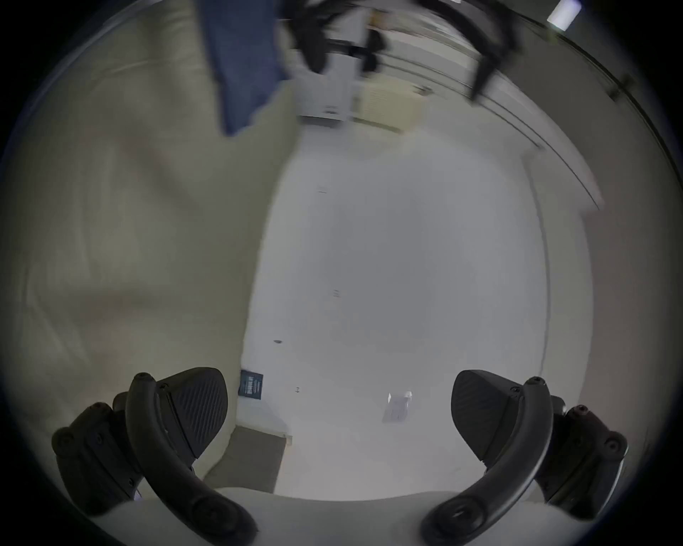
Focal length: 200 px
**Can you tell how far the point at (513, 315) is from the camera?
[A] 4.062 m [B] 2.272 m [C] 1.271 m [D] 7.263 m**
[C] 1.271 m

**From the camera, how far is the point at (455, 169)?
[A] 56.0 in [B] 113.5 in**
[A] 56.0 in

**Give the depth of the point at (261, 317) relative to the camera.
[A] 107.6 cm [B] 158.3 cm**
[A] 107.6 cm

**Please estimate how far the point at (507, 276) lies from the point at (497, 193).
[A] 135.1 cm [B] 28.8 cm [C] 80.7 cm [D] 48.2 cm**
[C] 80.7 cm

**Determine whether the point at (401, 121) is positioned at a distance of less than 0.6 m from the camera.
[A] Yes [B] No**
[B] No

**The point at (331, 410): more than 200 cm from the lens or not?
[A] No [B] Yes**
[A] No

